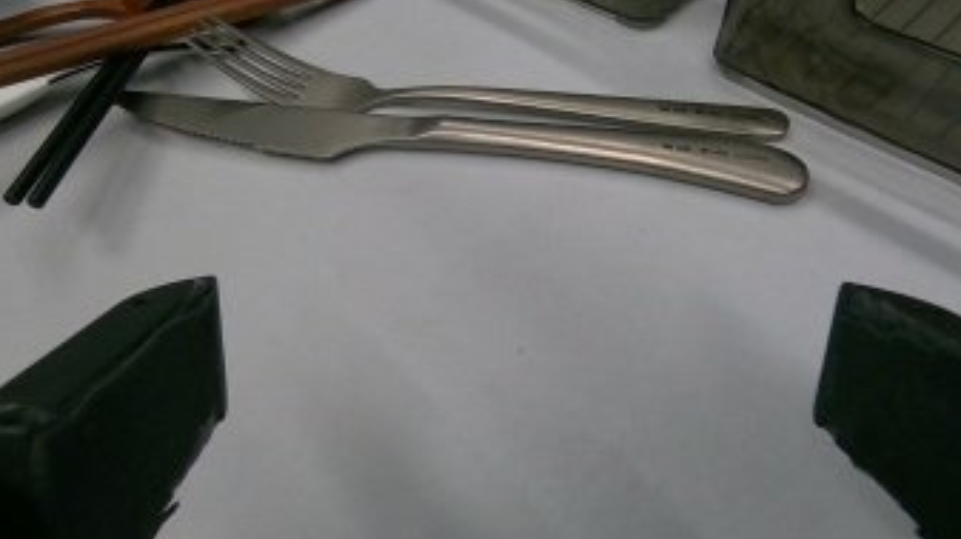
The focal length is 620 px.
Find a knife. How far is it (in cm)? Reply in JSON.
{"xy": [725, 163], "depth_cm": 17.1}
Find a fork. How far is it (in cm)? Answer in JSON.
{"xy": [289, 84], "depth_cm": 21.7}
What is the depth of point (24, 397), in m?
0.06
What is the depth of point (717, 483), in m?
0.12
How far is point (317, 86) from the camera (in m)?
0.21
